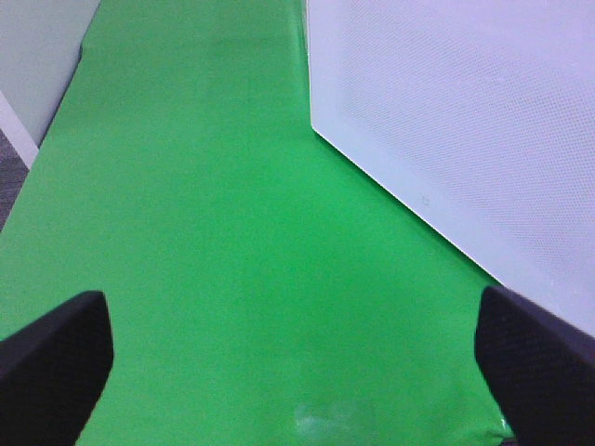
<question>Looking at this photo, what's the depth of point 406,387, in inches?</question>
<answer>13.8 inches.</answer>
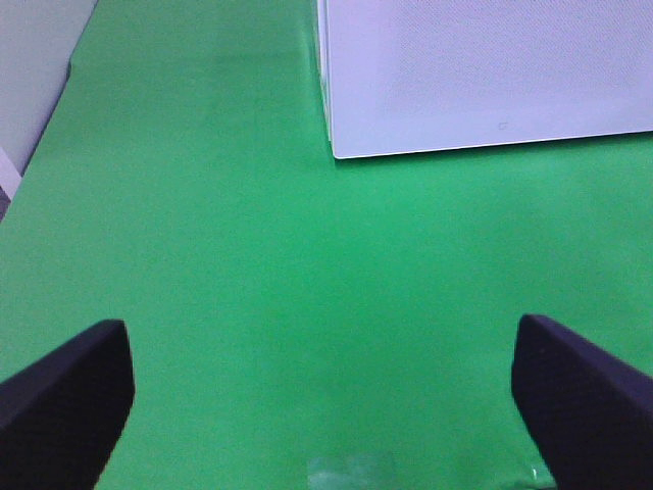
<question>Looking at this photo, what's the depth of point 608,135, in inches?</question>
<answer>22.6 inches.</answer>
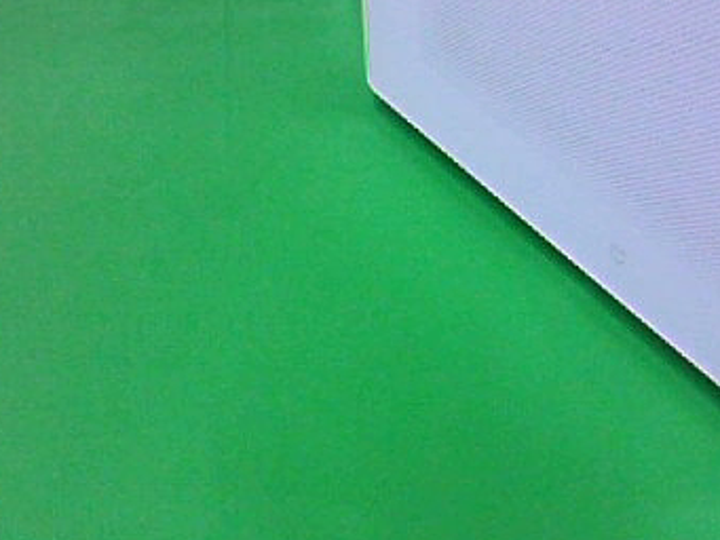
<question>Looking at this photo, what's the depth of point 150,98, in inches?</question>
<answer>22.9 inches.</answer>
